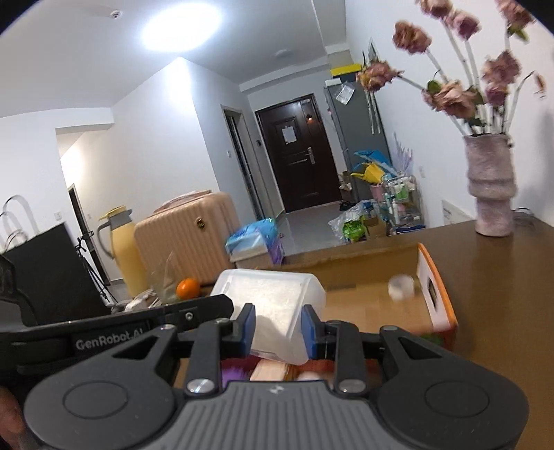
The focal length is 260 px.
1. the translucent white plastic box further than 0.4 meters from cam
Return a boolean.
False
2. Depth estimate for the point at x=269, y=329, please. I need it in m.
0.144 meters
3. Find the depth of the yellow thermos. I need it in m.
0.734 meters
